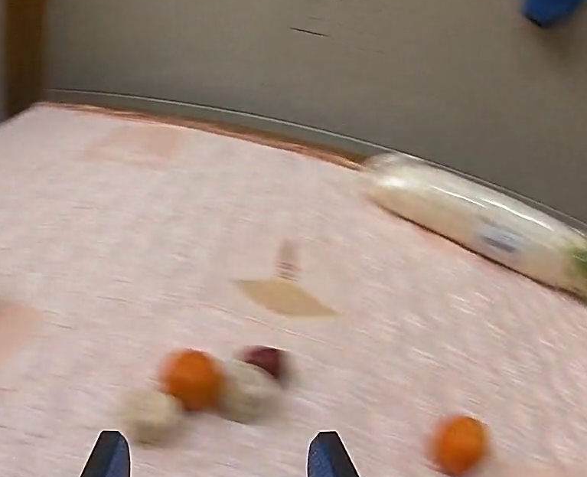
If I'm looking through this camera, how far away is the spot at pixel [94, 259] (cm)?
33.0 centimeters

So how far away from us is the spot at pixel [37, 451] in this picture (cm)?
18.6 centimeters

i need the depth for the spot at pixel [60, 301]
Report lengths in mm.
283 millimeters

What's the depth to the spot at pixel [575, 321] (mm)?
432 millimeters

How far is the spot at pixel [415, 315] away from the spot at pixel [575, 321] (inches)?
8.4 inches

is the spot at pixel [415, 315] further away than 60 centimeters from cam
No

